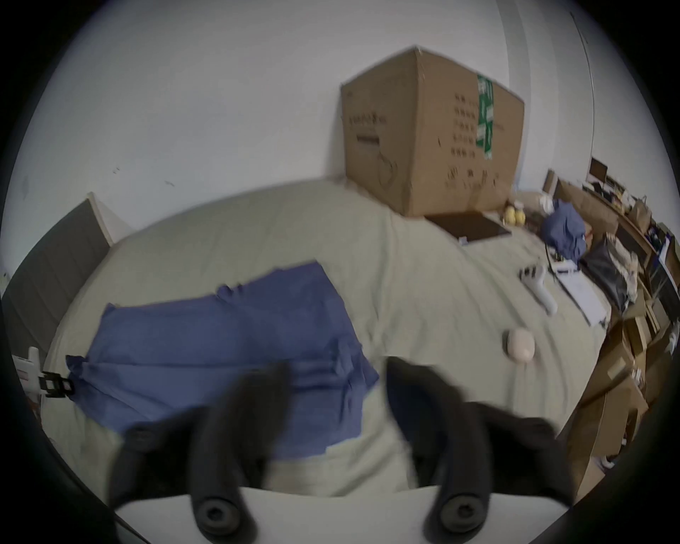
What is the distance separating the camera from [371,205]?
0.619 meters

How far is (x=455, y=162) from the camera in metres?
0.461

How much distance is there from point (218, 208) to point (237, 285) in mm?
575

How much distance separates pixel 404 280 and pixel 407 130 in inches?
15.51

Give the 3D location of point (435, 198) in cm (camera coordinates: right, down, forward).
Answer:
(28.1, -22.0, 52.7)

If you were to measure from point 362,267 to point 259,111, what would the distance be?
34.88 inches

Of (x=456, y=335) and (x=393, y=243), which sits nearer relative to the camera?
(x=456, y=335)

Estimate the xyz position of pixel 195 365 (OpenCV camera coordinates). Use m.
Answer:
(-0.209, 0.134, 0.222)

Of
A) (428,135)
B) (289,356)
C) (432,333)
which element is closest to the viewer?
(289,356)

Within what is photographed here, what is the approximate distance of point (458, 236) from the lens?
465 millimetres

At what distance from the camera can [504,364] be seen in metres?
0.207

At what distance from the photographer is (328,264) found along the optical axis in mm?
390

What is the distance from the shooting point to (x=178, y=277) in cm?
37.9

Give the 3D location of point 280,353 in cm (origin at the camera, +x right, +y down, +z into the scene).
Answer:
(-7.9, 10.7, 24.4)

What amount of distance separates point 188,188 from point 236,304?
0.891 meters

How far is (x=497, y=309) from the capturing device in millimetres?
280

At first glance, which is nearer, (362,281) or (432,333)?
(432,333)

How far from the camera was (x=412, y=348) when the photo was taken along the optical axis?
0.248 meters

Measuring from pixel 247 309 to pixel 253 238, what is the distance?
9.72 inches

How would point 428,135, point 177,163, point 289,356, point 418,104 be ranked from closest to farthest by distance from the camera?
1. point 289,356
2. point 418,104
3. point 428,135
4. point 177,163

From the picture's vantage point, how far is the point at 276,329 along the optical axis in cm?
27.3

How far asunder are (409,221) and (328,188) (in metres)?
0.401

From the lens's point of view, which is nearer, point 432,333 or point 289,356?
point 289,356
